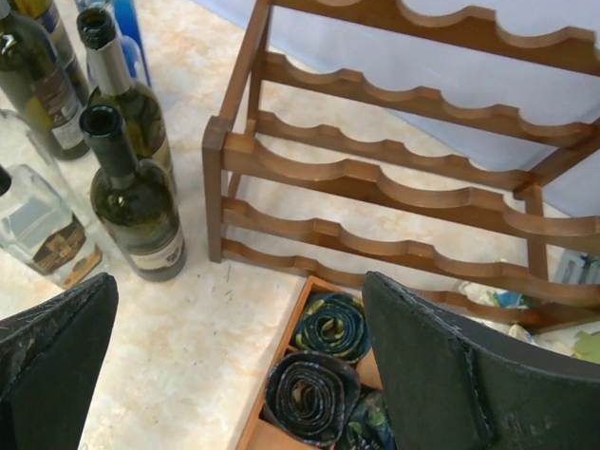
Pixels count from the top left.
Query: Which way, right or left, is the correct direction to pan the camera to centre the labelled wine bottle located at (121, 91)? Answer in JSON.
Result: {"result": "left"}
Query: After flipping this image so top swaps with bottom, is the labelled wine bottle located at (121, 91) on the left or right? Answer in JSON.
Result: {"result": "left"}
